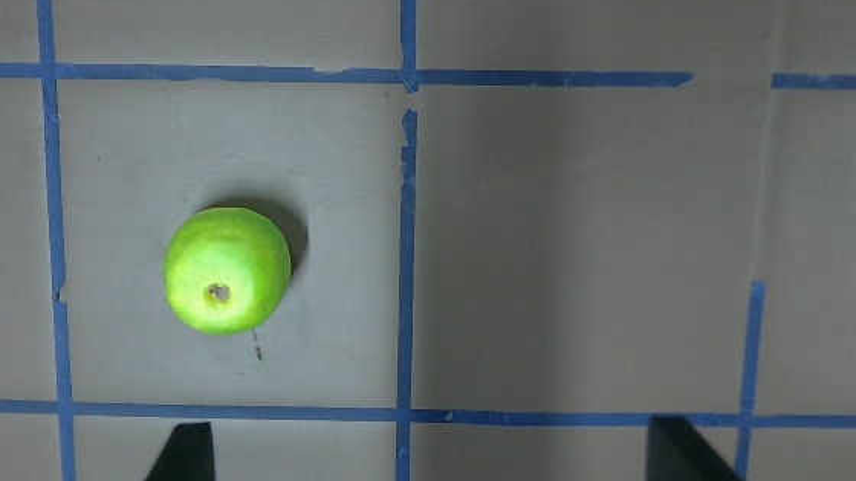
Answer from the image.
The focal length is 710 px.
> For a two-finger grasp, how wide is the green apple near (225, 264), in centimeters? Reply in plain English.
Around 7.7 centimeters across.
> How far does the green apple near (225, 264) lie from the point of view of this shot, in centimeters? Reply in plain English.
Roughly 42.0 centimeters from the viewpoint.
